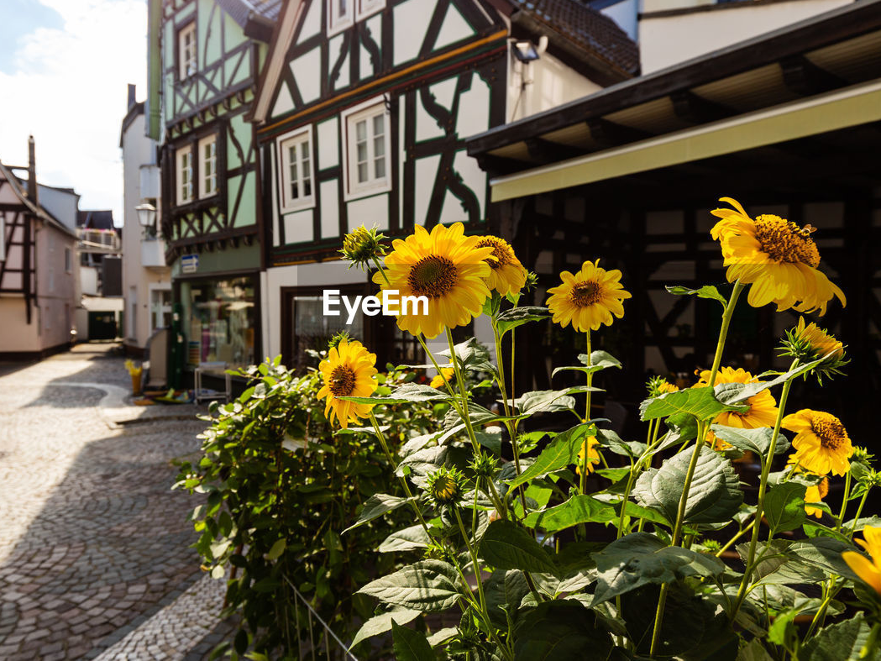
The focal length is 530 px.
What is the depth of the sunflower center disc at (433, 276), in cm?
84.6
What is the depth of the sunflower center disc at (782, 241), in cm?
73.9
